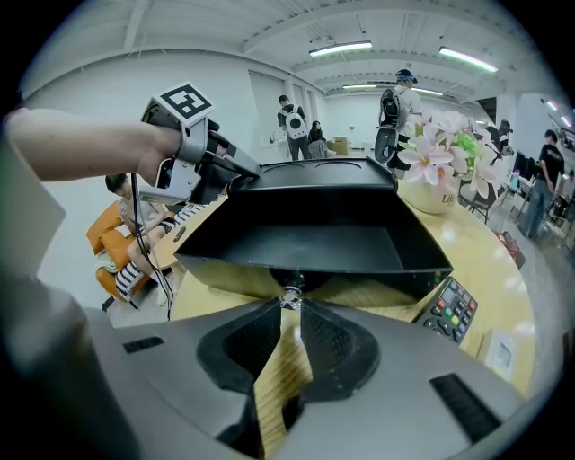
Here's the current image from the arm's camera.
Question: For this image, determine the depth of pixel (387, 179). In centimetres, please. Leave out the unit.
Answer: 15.6

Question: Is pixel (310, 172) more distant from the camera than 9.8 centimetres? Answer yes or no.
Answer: yes

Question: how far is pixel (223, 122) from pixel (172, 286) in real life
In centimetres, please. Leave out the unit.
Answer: 241.3

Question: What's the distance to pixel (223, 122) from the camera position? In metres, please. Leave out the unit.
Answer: 1.735

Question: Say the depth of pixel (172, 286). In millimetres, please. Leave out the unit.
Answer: 985

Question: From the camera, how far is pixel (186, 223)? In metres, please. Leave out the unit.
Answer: 0.968

